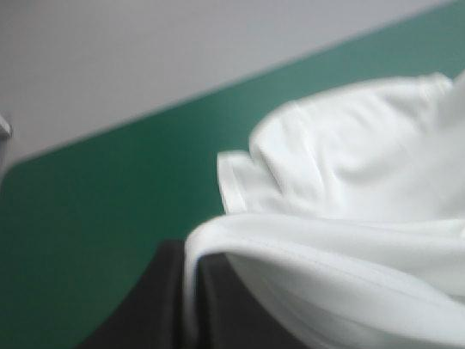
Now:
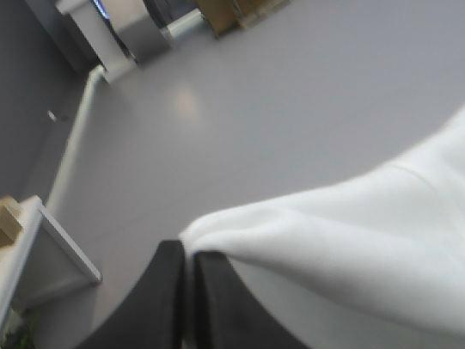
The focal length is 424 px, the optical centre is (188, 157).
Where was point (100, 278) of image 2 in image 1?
[9, 131]
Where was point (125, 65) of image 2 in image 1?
out of view
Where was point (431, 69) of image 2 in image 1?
out of view
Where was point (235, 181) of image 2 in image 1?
[162, 38]
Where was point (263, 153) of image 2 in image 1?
[195, 9]
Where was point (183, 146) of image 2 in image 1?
out of view
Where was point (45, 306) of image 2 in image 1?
out of view
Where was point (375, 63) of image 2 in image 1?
out of view
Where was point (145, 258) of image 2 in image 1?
[60, 112]
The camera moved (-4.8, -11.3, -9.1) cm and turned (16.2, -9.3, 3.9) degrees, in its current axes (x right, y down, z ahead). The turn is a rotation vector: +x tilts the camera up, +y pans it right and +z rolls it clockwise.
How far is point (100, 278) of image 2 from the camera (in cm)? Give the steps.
Same point in image 1: (9, 131)
Lens distortion: small
With the camera's turn undone = (9, 131) rotated by (-16.2, 9.3, -3.9) degrees = (85, 261)
Shift in y = 261 - 278 = -17 px
Pixels from centre = 261 - 157 = 104 px
Depth = (focal length * move down - pixels from centre * move ahead) / shift = (424 * (-11.3) - 104 * (-9.1)) / (-17) = (-4791.2 - (-946.4)) / (-17) = -3844.8 / (-17) = 226.2 cm
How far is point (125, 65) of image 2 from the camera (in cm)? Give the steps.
Same point in image 1: out of view, so can't triangulate
Estimated depth ~ 496.4 cm
